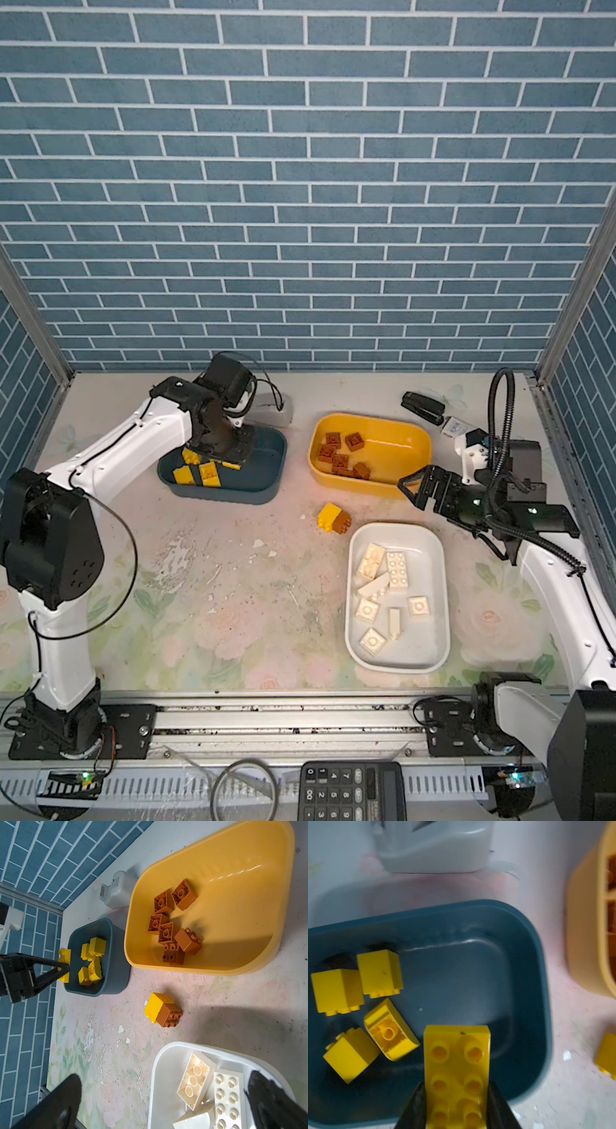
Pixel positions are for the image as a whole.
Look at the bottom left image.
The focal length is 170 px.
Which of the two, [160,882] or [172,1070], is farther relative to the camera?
[160,882]

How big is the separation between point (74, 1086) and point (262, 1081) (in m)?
0.092

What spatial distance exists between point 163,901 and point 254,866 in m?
0.149

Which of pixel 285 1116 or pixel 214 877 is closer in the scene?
pixel 285 1116

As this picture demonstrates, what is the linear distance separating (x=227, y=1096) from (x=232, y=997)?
11.6cm

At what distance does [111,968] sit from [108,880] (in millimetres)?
336

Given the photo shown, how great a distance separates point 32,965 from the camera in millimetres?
290

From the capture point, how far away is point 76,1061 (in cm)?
54.2

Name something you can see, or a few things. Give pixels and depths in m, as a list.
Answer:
- reddish-brown bricks (168, 933): 0.308 m
- brown brick (169, 1016): 0.278 m
- yellow tub (244, 901): 0.244 m
- yellow brick (156, 1004): 0.294 m

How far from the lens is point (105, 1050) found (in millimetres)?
435

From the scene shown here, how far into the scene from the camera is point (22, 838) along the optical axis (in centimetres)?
52.8

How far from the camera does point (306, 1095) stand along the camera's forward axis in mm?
169

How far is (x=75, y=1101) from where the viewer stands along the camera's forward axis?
88mm

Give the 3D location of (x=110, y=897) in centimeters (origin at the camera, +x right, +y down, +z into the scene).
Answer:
(-10.6, -17.8, 43.9)

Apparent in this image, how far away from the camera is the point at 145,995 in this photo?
362 mm

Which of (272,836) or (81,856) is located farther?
(81,856)

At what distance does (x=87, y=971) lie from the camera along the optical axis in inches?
20.17

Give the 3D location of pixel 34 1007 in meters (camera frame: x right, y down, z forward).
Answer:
(-0.505, 0.129, 0.751)
